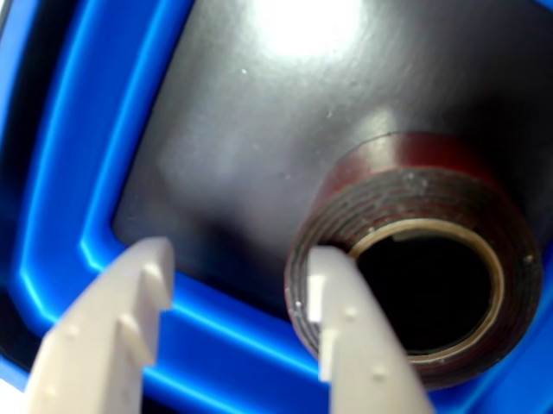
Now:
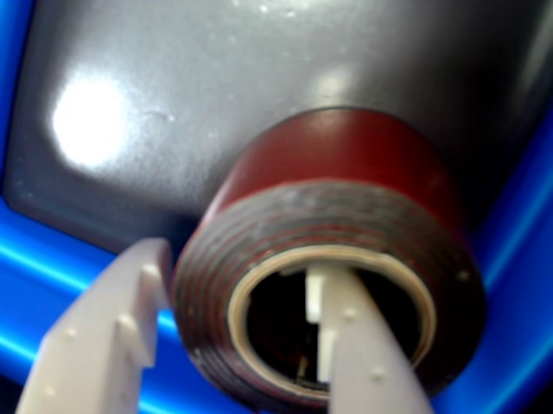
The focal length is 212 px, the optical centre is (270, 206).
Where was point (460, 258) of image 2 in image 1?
moved
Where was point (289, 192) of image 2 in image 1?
moved
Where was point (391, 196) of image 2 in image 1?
moved
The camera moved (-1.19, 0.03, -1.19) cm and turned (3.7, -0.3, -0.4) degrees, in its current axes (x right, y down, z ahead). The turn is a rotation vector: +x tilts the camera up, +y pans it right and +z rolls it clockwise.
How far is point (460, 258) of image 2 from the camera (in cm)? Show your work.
Same point in image 1: it moved, so can't triangulate
Depth by eye ≈ 7.4 cm
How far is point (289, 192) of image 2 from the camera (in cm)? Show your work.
Same point in image 1: it moved, so can't triangulate
Depth by eye ≈ 7.4 cm
